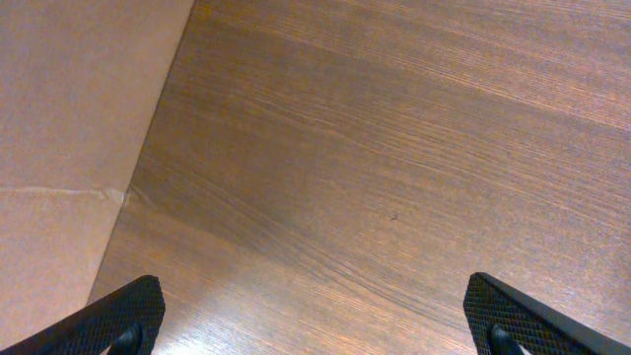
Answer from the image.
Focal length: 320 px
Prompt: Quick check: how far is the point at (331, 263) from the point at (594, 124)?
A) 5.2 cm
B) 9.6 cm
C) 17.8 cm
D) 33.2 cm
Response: D)

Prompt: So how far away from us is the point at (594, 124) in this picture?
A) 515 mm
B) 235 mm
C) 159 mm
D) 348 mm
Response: D)

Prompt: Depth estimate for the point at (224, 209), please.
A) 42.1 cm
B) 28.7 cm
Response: A)

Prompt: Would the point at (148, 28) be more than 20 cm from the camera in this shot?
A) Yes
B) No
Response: A)

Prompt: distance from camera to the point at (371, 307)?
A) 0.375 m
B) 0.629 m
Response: A)

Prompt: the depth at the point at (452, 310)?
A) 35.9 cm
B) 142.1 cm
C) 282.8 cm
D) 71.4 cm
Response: A)

